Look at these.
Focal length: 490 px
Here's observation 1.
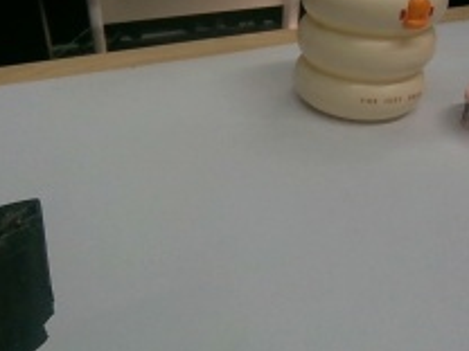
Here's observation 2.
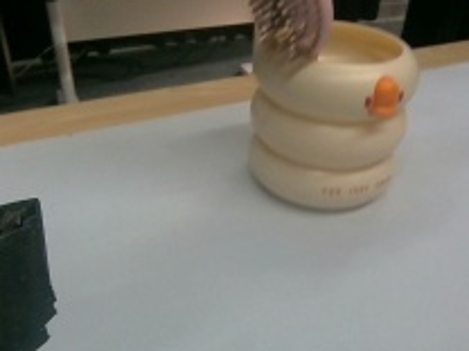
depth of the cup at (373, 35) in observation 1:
330mm
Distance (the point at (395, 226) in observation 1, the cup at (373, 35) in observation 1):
136mm
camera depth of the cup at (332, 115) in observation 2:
280mm
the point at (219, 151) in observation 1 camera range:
332mm
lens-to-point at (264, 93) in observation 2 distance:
302mm
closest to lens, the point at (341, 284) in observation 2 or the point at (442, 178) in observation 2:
the point at (341, 284) in observation 2
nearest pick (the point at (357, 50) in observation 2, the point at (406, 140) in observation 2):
the point at (357, 50) in observation 2
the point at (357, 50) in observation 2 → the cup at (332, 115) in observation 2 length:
83mm
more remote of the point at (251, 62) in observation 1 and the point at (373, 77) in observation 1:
the point at (251, 62) in observation 1
